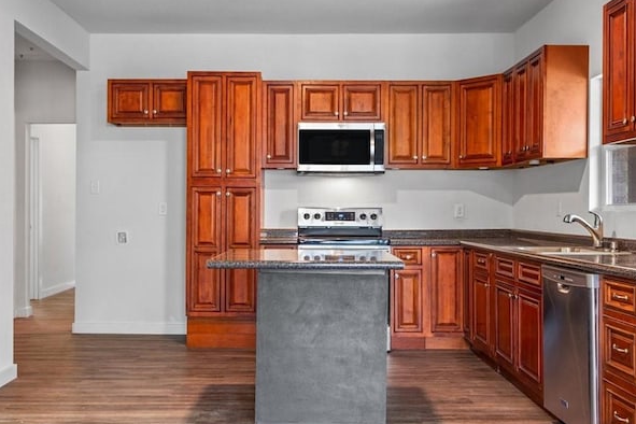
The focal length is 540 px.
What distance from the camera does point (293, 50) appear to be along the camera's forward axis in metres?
5.10

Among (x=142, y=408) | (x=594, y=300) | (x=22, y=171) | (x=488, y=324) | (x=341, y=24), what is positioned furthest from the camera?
(x=22, y=171)

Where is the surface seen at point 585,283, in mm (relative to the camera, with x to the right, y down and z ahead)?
(1275, 341, 2560)

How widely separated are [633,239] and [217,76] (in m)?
3.35

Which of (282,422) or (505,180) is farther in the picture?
(505,180)

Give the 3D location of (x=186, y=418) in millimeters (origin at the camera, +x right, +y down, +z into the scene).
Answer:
(-731, 1147, 3008)

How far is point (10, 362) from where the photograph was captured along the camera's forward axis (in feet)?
12.1

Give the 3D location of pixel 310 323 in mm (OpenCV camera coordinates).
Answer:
(-39, 574, 2783)

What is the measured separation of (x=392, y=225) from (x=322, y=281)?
246cm

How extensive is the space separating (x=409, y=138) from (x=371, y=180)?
22.2 inches

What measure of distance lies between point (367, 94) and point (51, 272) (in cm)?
523

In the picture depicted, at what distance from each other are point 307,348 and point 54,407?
1606 millimetres

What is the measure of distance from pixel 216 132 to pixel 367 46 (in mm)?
1657

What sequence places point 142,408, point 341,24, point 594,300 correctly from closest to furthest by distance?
point 594,300
point 142,408
point 341,24

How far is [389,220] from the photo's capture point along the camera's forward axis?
16.8ft

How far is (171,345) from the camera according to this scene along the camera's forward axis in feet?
15.2

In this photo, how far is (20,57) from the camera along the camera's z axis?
18.9ft

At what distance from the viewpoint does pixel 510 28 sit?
195 inches

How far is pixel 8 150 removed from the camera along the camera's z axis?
147 inches

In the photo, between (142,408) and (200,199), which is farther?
(200,199)

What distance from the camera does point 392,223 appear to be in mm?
5122

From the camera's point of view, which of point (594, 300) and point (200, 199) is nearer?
point (594, 300)

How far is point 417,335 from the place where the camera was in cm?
456
